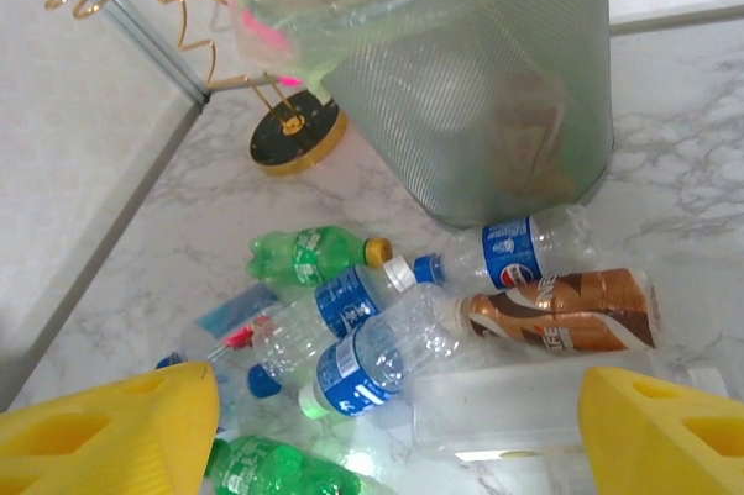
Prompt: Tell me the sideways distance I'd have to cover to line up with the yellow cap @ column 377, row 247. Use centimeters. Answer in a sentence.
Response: Laterally, the yellow cap @ column 377, row 247 lies away from the gripper tips by 2.1cm to the left.

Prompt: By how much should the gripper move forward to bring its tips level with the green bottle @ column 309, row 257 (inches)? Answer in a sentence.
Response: Counting only the direction the gripper points, the green bottle @ column 309, row 257 is ahead of the jaw tips by 13.6in.

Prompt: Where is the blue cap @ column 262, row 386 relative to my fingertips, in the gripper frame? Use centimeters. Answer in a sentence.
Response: The gripper should go 12.6cm to the left, 27.0cm down and 26.5cm forward.

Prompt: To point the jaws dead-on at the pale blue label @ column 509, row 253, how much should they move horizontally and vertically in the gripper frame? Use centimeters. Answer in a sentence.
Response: It's 9.0cm to the right and 13.2cm down in the gripper's frame.

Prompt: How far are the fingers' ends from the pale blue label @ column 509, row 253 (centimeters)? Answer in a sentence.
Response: The pale blue label @ column 509, row 253 sits 31.9cm from the gripper's fingertips.

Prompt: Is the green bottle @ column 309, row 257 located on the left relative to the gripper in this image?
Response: Yes.

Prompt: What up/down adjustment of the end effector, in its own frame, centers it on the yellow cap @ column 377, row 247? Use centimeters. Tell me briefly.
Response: It's 16.5cm down in the gripper's frame.

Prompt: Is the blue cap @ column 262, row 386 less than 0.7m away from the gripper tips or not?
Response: Yes.

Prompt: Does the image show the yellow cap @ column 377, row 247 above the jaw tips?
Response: Yes.

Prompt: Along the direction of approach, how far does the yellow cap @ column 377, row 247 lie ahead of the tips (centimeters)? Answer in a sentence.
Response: Moving straight along its axis, the tool tip reaches the level of the yellow cap @ column 377, row 247 after 34.3cm.

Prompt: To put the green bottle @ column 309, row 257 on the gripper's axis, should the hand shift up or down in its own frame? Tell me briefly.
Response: Move down.

